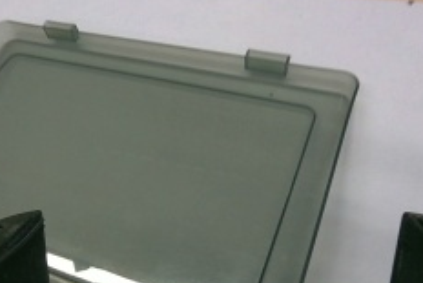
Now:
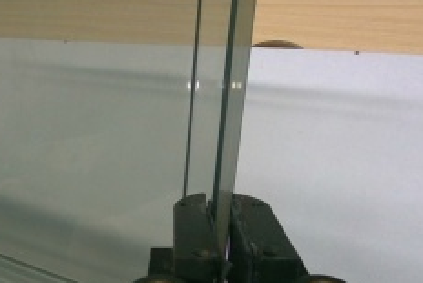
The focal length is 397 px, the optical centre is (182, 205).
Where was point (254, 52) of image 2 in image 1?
out of view
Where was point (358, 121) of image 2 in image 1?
[412, 86]
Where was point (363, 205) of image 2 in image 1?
[419, 184]
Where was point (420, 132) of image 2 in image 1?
out of view
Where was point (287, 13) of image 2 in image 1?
out of view
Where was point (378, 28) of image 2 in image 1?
out of view
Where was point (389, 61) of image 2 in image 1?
out of view
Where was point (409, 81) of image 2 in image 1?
out of view
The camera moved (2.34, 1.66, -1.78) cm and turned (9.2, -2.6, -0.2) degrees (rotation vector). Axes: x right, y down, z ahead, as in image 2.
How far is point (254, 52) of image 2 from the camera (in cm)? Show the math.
In image 1: out of view, so can't triangulate
Estimated depth ≈ 23.3 cm
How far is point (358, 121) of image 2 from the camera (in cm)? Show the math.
In image 1: (412, 86)
Lens distortion: small
Without the rotation = (412, 86) rotated by (-9.2, 2.6, 0.2) degrees = (429, 151)
Disparity in x = 429 - 358 = 71 px
Pixels from centre = 429 - 182 = 247 px
Depth = (focal length * move right - pixels from centre * move ahead) / disparity = (397 * 2.34 - 247 * (-1.78)) / 71 = (928.98 - (-439.66)) / 71 = 1368.64 / 71 = 19.3 cm
